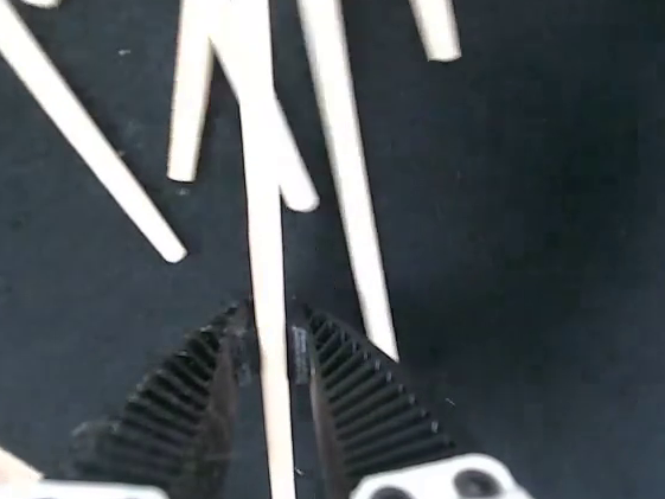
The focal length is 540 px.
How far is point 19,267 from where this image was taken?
128mm

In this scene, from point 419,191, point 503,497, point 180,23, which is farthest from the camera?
point 419,191

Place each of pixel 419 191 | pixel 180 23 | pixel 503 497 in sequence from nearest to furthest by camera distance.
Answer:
pixel 503 497, pixel 180 23, pixel 419 191

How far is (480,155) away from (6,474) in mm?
158

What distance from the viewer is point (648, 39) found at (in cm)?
13.1

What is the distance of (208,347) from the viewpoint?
109 millimetres

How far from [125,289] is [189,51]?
0.200 ft

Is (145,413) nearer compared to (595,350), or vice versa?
(145,413)

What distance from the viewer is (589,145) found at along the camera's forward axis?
5.51 inches

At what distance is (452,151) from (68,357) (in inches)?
4.44

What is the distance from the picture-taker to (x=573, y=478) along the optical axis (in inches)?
7.65

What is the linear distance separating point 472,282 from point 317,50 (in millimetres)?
75

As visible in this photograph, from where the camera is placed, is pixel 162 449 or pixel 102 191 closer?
pixel 162 449

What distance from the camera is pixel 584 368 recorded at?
0.170 meters

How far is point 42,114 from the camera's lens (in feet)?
0.381

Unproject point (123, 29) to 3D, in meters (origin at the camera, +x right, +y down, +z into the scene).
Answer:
(-0.044, -0.047, 0.112)

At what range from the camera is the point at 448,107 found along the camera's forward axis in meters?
0.131

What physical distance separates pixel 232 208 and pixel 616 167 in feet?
0.327

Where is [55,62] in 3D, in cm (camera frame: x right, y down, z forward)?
(-5.9, -4.0, 11.3)

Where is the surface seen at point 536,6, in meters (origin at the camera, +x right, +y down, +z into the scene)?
(0.046, -0.055, 0.124)

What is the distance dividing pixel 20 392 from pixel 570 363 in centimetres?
15.8

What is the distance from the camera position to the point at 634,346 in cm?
16.9

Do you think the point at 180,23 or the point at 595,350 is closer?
the point at 180,23
